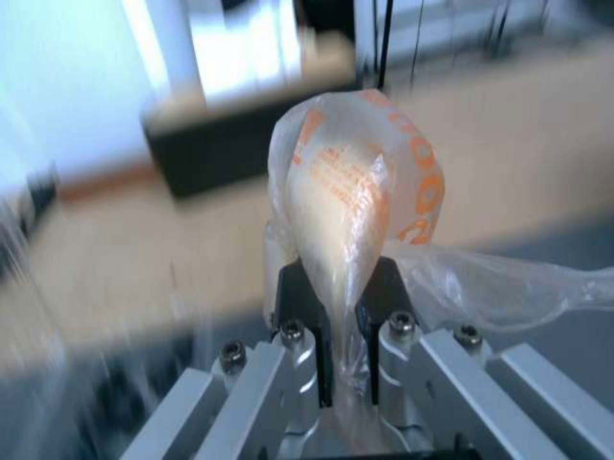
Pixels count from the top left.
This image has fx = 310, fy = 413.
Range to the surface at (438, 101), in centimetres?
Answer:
37.2 centimeters.
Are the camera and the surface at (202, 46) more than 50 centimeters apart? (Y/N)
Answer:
N
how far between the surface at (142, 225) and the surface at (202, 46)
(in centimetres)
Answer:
Best guess: 15.4 centimeters.
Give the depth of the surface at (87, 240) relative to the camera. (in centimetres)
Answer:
Depth: 32.0 centimeters.
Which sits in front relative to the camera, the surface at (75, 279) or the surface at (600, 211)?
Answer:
The surface at (600, 211) is closer.
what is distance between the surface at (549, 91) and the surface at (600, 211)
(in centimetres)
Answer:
That's roughly 16.4 centimeters.
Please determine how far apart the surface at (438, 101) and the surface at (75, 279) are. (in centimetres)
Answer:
approx 41.2 centimeters
